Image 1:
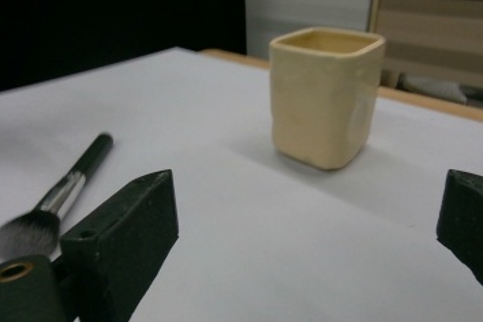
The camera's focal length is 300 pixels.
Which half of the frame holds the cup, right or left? right
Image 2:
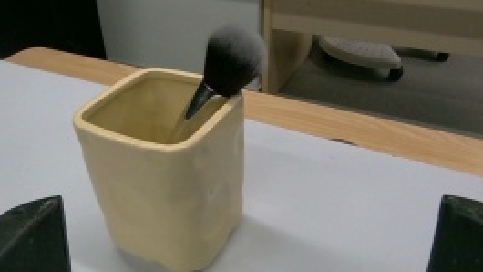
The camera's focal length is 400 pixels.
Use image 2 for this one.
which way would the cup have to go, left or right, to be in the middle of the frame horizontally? right
